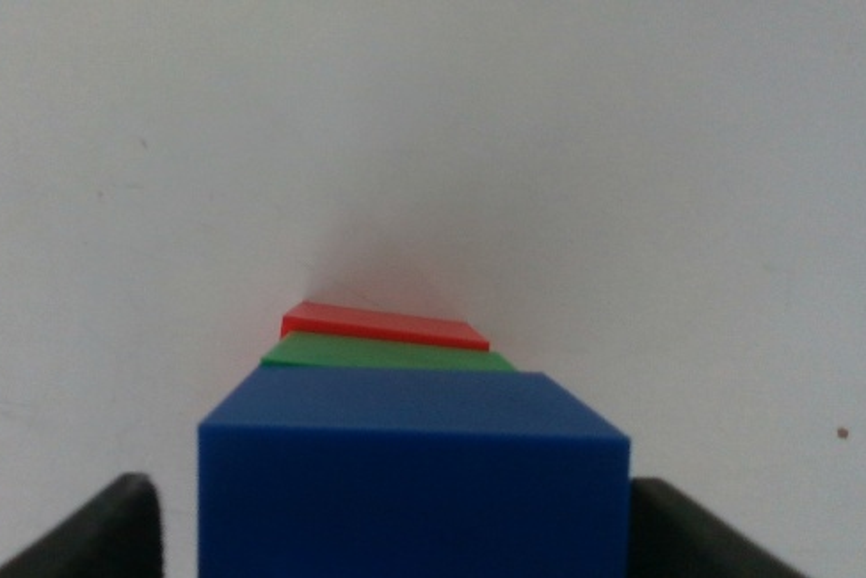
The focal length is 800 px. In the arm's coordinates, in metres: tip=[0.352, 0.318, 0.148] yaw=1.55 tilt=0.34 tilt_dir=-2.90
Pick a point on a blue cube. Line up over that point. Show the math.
Blue cube: pixel (409, 516)
Where the gripper would land: (388, 532)
Gap right in the picture ≈ 0.003 m
Gap up in the picture ≈ 0.008 m
Picture right, in the arm's axes = (cos(yaw), sin(yaw)) = (cos(1.55), sin(1.55)) = (0.021, 1.000)
Picture up, in the arm's axes = (-sin(yaw), cos(yaw)) = (-1.000, 0.021)
Move = gap right × picture right + gap up × picture up = 0.003 × (0.021, 1.000) + 0.008 × (-1.000, 0.021) = (-0.008, 0.003) m
New position = tip + move = (0.352, 0.318) + (-0.008, 0.003) = (0.344, 0.321) m
Length of the move = √((-0.008)² + 0.003²) = 0.009 m
Lined up before moving (within 0.02 m)? 0.009 < 0.02, so yes
